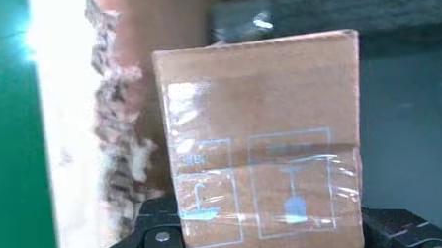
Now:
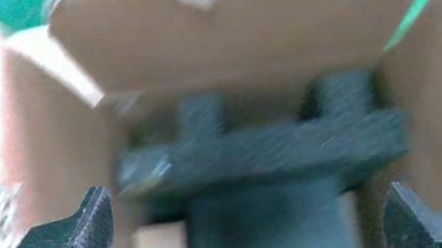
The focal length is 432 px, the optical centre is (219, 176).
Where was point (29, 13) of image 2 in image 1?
out of view
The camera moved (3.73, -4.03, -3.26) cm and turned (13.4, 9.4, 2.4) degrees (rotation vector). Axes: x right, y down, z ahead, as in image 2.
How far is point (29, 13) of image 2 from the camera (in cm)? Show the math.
In image 1: out of view, so can't triangulate
Depth: about 47.9 cm
